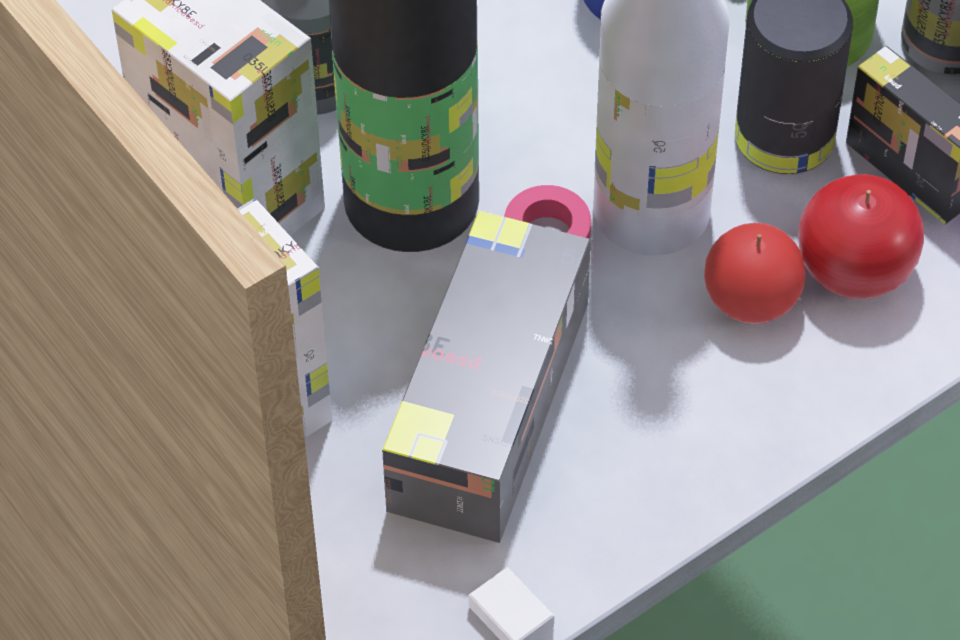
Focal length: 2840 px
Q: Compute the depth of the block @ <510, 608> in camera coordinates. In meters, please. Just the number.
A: 1.64
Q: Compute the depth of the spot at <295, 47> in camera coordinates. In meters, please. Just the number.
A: 1.69
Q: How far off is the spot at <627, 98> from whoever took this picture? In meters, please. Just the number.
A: 1.69
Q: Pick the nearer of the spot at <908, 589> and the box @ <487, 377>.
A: box @ <487, 377>
